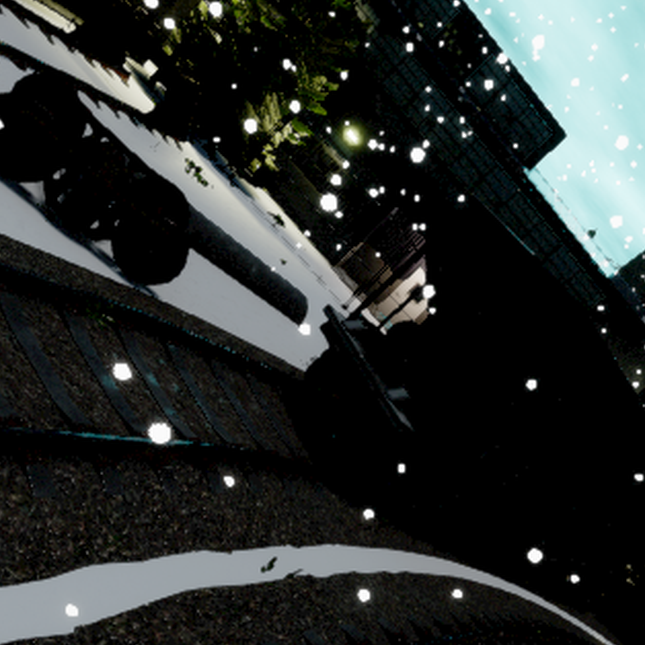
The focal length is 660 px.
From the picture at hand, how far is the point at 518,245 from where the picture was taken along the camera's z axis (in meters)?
9.98

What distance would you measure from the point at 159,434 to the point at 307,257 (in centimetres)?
1965

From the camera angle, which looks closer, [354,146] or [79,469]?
[79,469]

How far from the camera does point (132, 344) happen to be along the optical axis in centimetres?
801

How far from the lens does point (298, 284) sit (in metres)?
19.4

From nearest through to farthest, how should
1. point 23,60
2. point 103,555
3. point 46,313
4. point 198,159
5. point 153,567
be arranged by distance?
point 103,555 < point 153,567 < point 46,313 < point 23,60 < point 198,159

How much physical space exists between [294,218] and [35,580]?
23.6m

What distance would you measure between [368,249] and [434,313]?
688 inches

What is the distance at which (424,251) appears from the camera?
1112 centimetres

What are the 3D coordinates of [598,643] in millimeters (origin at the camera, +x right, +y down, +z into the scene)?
(7563, 8734, 16125)

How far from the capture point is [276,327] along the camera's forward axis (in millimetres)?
14156

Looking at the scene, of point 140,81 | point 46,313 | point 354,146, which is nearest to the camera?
point 46,313

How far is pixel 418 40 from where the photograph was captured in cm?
2584

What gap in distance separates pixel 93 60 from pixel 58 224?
422 inches

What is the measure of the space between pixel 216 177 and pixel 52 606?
17905 mm

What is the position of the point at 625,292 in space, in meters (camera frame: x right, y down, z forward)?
(13.53, -1.23, 28.96)

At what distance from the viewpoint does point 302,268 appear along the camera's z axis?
21.9m

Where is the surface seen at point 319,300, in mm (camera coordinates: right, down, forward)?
(-20, -504, 20066)

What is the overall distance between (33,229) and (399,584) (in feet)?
22.0

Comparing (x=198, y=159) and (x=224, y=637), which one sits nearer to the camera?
(x=224, y=637)

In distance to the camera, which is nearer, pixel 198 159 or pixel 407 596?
pixel 407 596

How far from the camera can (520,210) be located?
2606 centimetres

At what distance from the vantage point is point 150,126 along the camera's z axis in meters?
18.0
